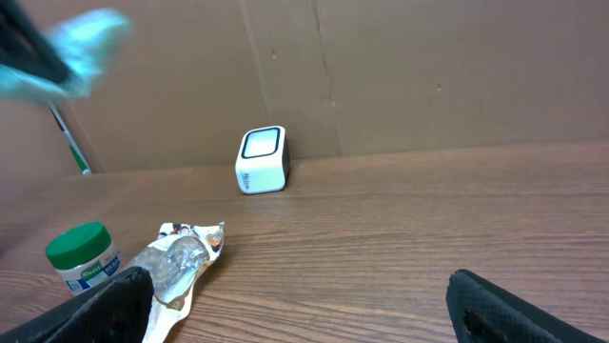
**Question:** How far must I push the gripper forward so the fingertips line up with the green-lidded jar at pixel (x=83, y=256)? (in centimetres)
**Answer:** The forward distance from the fingertips along the tool axis to the green-lidded jar at pixel (x=83, y=256) is 21.8 cm.

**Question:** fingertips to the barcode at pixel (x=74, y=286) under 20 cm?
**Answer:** No

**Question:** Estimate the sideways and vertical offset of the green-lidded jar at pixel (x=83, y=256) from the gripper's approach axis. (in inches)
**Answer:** In the gripper frame, pointing the fingers straight at the green-lidded jar at pixel (x=83, y=256) calls for a shift of 10.4 in to the left and 6.9 in down.

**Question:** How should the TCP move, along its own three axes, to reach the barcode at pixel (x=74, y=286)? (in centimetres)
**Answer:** The TCP reaches the barcode at pixel (x=74, y=286) after a tool-frame translation of 28.2 cm to the left, 21.6 cm down and 21.0 cm forward.

